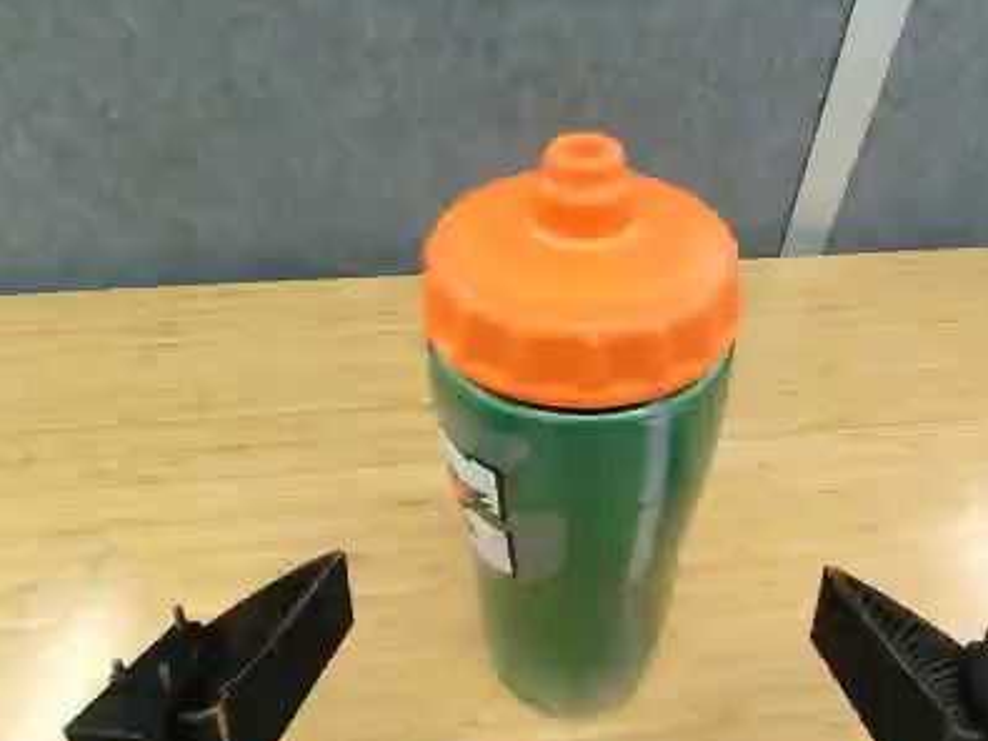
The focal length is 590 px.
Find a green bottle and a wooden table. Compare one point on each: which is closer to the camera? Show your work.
Green bottle: at (581, 544), depth: about 14.3 cm
Wooden table: at (83, 444), depth: about 33.8 cm
Compare the depths: 14.3 < 33.8
Closer to the camera: green bottle
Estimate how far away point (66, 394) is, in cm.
36.5
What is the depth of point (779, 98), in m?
0.439
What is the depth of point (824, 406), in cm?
38.2
